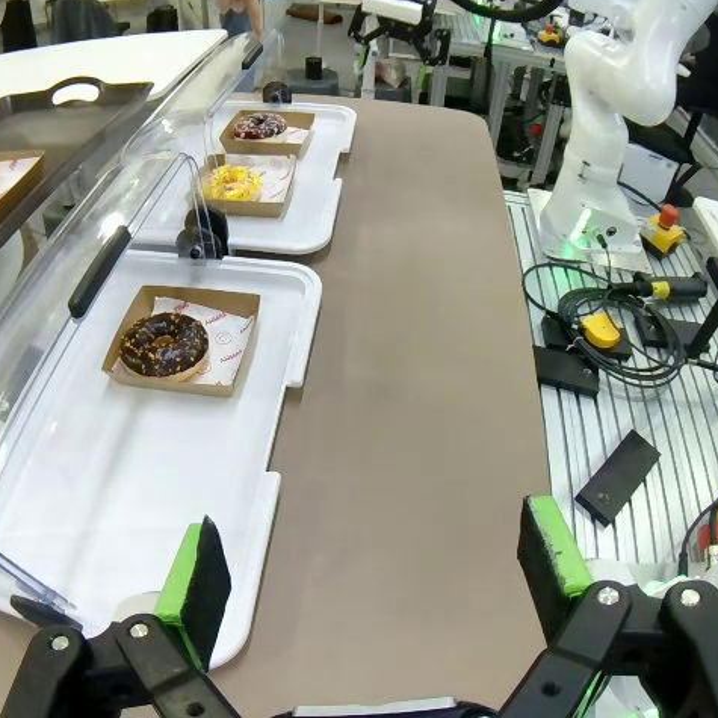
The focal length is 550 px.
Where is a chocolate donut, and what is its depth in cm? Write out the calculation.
Location: (167, 346)
Edges: (121, 346), (207, 346)
Apparent size = 207 - 121 = 86 px
True size ≈ 9.0 cm
Distance = focal length · true size / apparent size = 550 · 9.0 / 86 = 57.6 cm
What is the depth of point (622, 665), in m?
0.086
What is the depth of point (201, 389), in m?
0.521
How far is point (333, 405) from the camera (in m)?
0.544
